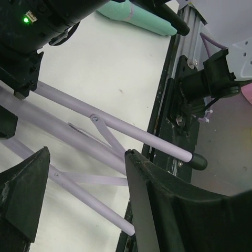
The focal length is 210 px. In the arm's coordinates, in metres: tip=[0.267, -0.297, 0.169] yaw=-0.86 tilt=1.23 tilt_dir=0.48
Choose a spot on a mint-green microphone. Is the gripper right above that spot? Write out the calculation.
Mint-green microphone: pixel (138, 13)
Spot straight below the gripper: (30, 169)
Error right in the picture ≈ 0.175 m
Error up in the picture ≈ 0.318 m
Picture right, in the arm's axes = (cos(yaw), sin(yaw)) = (cos(-0.86), sin(-0.86)) = (0.652, -0.758)
Picture up, in the arm's axes = (-sin(yaw), cos(yaw)) = (0.758, 0.652)
Move = error right × picture right + error up × picture up = 0.175 × (0.652, -0.758) + 0.318 × (0.758, 0.652) = (0.355, 0.075) m
New position = tip + move = (0.267, -0.297) + (0.355, 0.075) = (0.622, -0.222) m
Distance to move = √(0.355² + 0.075²) = 0.363 m
Lined up (within 0.02 m)? 0.363 ≥ 0.02, so no
